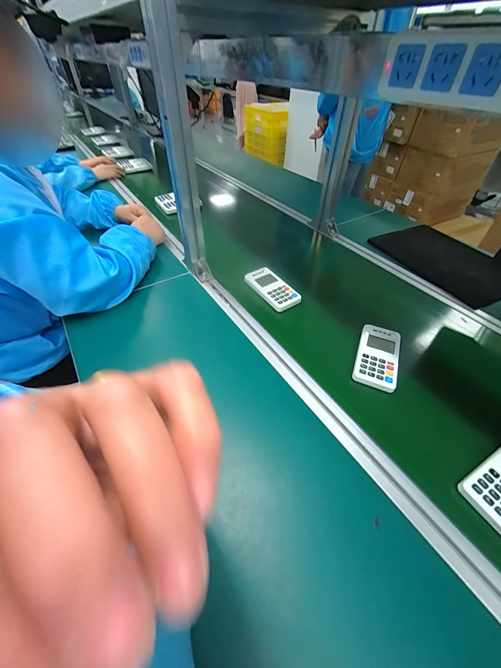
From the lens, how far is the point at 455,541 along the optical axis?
0.318m

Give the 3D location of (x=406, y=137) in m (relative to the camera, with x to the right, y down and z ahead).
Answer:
(1.023, -1.289, 1.764)

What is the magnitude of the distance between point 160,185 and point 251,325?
47.13 inches

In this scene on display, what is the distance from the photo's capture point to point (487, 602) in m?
0.285

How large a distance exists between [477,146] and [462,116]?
0.390m

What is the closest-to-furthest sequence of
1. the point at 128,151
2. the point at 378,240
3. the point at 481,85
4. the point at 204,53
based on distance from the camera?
the point at 481,85 → the point at 204,53 → the point at 378,240 → the point at 128,151

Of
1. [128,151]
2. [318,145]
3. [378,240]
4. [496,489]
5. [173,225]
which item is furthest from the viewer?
[318,145]

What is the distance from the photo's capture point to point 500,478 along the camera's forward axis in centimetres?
35.8

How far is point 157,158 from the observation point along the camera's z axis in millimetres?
2085

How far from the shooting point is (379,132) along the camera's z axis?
4.603ft

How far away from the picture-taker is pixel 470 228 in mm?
1993

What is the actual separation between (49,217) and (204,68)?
1.969ft

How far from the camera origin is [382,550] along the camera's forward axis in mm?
310

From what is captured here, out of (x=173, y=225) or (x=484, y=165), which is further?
(x=484, y=165)

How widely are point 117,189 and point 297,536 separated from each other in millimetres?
1366

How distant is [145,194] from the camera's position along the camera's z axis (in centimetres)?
137.8

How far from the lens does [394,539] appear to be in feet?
1.041

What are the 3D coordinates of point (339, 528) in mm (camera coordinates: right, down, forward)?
(109, 238, 330)

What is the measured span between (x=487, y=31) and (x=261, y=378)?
0.477 metres

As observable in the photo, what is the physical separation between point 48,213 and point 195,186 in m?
0.273

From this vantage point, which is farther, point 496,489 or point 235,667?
point 496,489

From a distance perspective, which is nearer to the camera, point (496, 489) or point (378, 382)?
point (496, 489)

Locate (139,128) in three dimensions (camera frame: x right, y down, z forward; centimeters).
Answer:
(-87.9, -163.4, 214.1)
